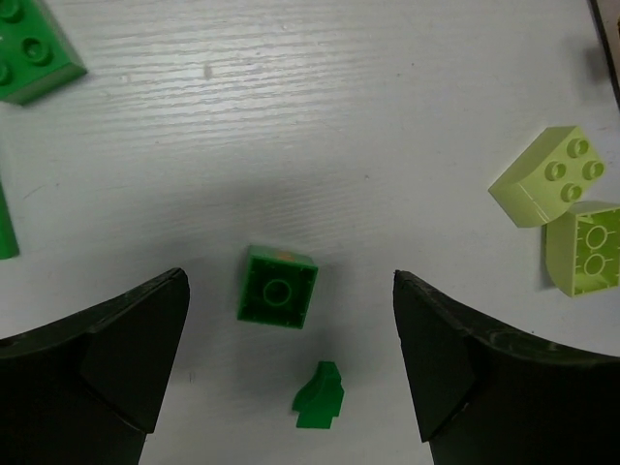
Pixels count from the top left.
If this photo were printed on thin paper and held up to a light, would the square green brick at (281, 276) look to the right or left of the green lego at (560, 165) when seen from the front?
Left

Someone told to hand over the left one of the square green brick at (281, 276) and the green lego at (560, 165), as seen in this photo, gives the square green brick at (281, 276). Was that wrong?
No

